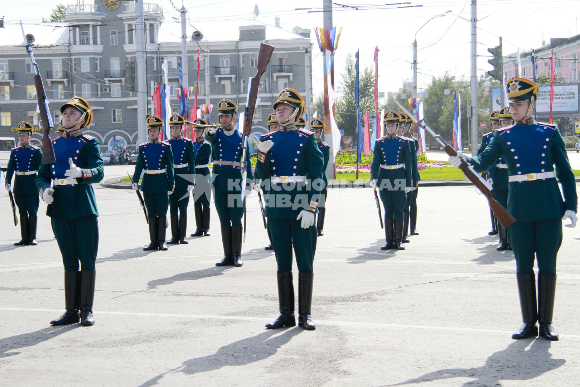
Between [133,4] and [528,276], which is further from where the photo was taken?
[133,4]

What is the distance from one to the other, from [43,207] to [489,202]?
15252 mm

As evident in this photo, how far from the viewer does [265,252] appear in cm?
1029

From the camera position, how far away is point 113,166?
179 ft

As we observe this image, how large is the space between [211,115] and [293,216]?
6104 centimetres

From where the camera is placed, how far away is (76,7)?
2495 inches

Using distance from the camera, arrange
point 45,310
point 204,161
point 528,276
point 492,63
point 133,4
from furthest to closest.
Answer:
point 133,4 → point 492,63 → point 204,161 → point 45,310 → point 528,276

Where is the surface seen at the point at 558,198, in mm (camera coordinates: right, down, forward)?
(2131, 37, 5469)

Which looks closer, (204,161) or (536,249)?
(536,249)

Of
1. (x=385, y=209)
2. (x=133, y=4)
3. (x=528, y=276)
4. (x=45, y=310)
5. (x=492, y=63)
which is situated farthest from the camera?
(x=133, y=4)

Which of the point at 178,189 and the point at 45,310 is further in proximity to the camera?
the point at 178,189

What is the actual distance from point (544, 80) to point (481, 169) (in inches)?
2939

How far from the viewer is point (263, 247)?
10.9 m

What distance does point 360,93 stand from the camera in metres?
69.3

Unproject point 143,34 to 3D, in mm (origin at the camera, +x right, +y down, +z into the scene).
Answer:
(-5411, -5856, 25328)

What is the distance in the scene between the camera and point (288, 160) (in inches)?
237

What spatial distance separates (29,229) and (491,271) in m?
7.53

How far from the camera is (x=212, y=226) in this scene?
45.8 feet

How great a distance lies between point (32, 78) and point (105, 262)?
2574 inches

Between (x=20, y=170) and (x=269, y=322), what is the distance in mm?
7349

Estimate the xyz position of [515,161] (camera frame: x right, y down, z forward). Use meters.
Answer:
(1.83, -0.26, 5.58)

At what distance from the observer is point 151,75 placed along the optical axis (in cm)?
6569

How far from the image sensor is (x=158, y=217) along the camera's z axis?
10.8 meters
